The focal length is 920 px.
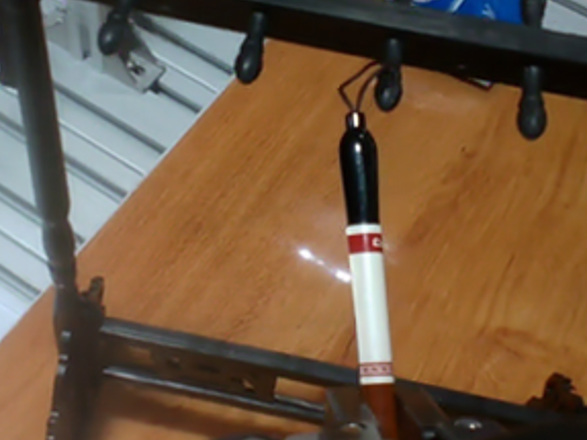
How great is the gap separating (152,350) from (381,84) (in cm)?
24.1

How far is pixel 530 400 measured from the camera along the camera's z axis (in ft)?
1.69

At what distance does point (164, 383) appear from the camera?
46.0 centimetres

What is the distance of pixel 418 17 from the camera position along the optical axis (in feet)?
0.78

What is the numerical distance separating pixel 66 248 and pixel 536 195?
0.39m

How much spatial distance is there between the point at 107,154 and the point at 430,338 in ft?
0.81

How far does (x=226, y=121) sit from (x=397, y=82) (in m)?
0.43

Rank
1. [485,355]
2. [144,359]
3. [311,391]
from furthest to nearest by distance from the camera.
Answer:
[485,355]
[311,391]
[144,359]

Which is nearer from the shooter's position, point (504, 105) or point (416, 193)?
point (416, 193)

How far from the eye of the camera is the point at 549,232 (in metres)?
0.63

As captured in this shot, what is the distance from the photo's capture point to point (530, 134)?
9.02 inches

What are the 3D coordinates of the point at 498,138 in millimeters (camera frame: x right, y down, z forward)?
(145, -59, 672)

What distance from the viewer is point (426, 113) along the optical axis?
675mm

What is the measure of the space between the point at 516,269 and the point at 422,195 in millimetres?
78

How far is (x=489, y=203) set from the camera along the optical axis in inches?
25.20

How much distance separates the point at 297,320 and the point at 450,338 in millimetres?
95

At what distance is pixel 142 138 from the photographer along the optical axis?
2.082 ft

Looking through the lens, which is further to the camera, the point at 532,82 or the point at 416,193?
the point at 416,193

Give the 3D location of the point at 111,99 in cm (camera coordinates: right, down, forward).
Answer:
(-12.9, -8.6, 64.9)

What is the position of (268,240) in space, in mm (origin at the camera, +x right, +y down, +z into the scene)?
(-16, 13, 601)

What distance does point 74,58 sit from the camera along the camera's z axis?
2.173ft

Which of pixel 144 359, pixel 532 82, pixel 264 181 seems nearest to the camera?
pixel 532 82

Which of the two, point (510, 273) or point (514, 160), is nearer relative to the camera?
point (510, 273)
